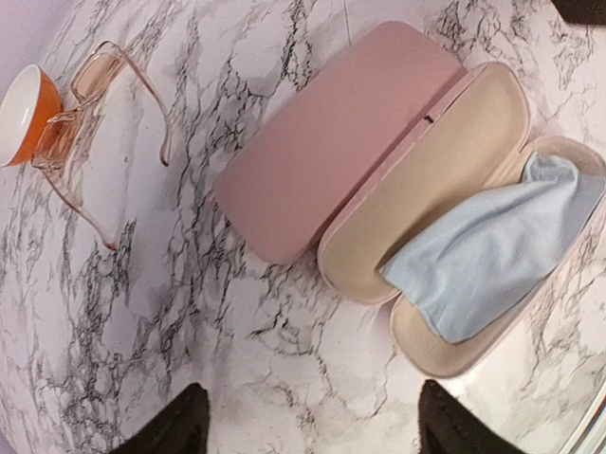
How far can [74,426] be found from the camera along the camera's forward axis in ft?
0.861

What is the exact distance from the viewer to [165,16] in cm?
25.3

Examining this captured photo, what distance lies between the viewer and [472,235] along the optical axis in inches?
6.00

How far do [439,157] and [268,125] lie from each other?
0.322 feet

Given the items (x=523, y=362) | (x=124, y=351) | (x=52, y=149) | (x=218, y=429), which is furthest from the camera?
(x=52, y=149)

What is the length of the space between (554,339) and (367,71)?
0.205 meters

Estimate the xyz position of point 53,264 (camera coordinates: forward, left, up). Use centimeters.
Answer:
(27.3, 27.0, -3.9)

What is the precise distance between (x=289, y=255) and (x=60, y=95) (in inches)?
14.21

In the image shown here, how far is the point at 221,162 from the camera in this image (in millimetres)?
221

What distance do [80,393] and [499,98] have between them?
452mm

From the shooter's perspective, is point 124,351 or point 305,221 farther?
point 124,351

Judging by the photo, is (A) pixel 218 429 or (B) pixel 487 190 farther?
(A) pixel 218 429

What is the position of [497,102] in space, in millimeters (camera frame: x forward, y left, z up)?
(155, -114, 74)

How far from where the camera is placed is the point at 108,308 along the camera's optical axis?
0.806ft

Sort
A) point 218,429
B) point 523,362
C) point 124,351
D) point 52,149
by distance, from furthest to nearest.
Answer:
point 52,149 → point 124,351 → point 218,429 → point 523,362

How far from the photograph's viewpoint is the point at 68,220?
26.8 centimetres

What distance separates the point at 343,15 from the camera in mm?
204

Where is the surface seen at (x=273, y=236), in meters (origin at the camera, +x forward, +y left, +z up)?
(0.173, 0.016, -0.005)

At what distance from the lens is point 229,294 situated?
214 millimetres

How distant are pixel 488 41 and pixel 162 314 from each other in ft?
1.044

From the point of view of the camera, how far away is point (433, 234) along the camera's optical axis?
16.4 centimetres

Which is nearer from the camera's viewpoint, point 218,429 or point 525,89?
point 525,89

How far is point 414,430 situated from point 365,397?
0.142 feet
